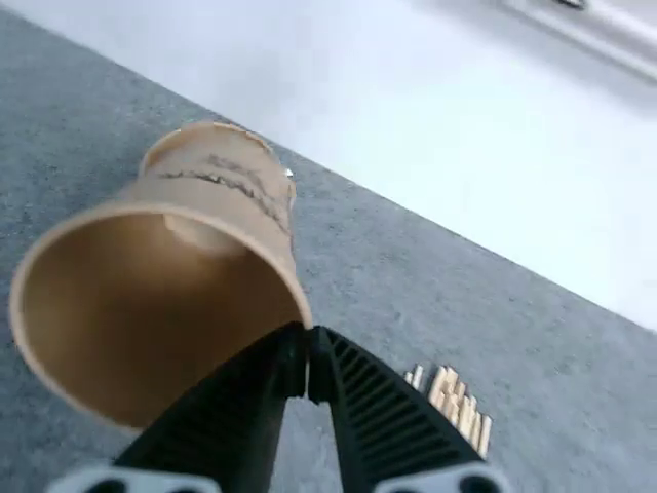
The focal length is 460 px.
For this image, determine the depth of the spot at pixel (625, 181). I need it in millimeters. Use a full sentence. The camera sees the spot at pixel (625, 181) at a depth of 385 mm.
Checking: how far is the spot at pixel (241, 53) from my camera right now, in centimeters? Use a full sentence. Looking through the camera, the spot at pixel (241, 53) is about 44.4 cm away.
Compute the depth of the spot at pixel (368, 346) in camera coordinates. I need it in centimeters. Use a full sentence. The depth of the spot at pixel (368, 346) is 40.7 cm.
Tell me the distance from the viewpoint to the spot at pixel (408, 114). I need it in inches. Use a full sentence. The spot at pixel (408, 114) has a depth from the camera of 16.6 in.
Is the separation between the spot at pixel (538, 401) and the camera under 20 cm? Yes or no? no
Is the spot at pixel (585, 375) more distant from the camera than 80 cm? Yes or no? no
